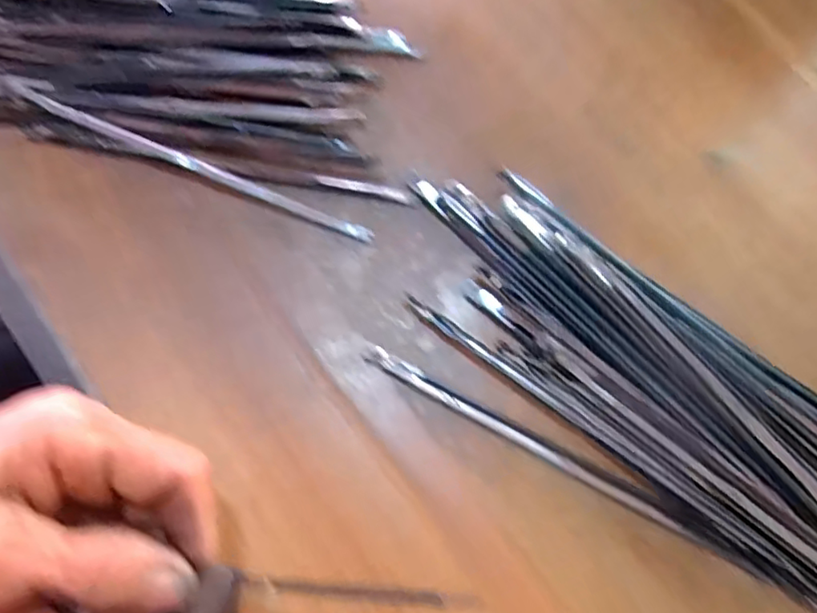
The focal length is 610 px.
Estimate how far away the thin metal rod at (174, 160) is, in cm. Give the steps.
Edge pixels: (13, 89), (373, 241)
True size ~ 18.3 cm
Size in pixels = sqrt((373 - 13)**2 + (241 - 89)**2) = 391 px
Distance = focal length * true size / size in pixels = 610 * 18.3 / 391 = 28.5 cm
